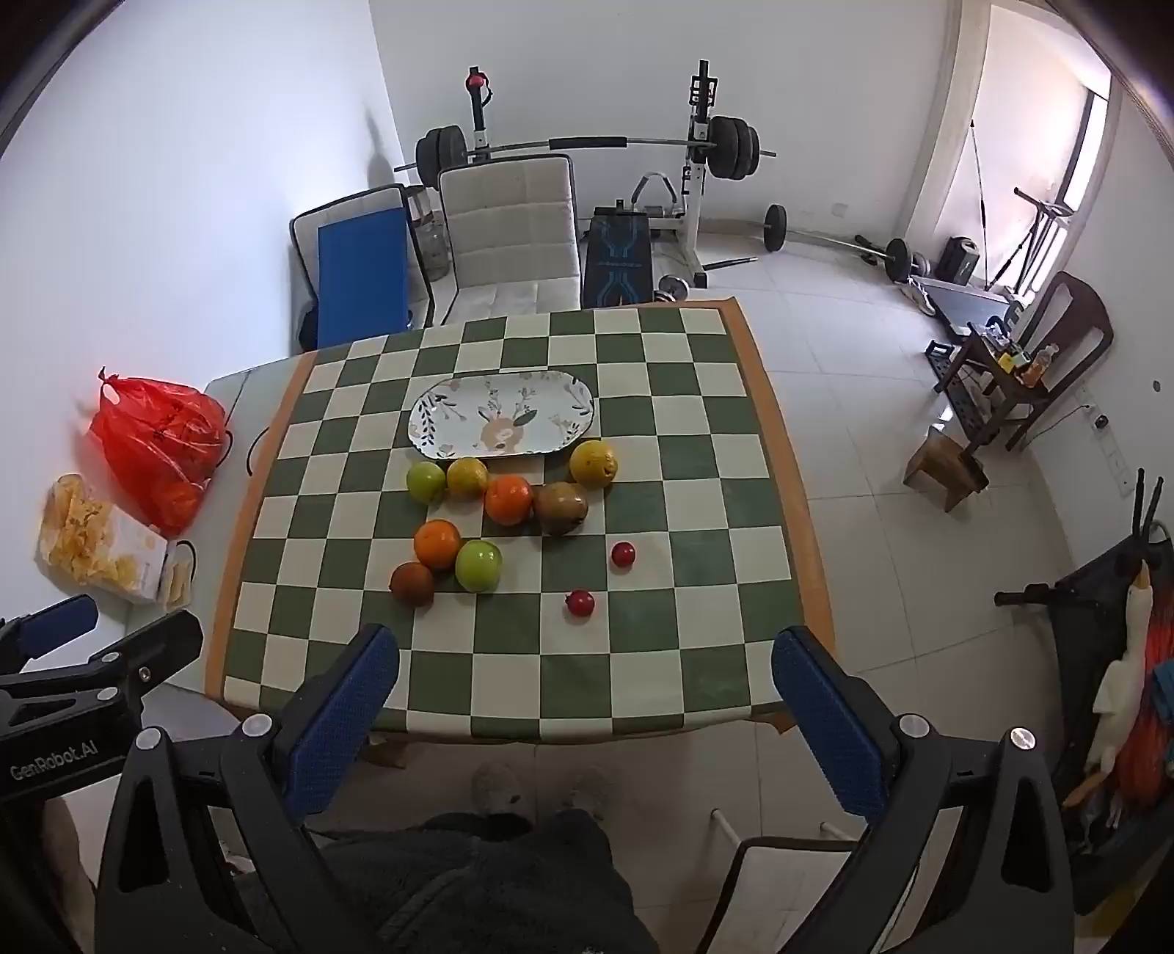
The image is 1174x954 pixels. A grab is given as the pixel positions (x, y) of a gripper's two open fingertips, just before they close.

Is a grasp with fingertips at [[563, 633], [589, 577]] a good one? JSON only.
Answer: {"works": true}

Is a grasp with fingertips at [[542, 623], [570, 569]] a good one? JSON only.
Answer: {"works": false, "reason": "misses"}

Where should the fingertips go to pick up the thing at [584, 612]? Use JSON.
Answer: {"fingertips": [[557, 611], [602, 602]]}

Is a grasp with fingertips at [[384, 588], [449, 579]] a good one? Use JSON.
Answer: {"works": true}

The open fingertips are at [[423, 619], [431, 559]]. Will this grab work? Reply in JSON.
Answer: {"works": false, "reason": "blocked"}

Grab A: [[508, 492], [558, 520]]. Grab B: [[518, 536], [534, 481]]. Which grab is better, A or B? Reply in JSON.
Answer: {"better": "B", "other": "too_narrow"}

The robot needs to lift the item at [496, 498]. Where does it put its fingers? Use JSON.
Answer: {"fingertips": [[533, 544], [544, 482]]}

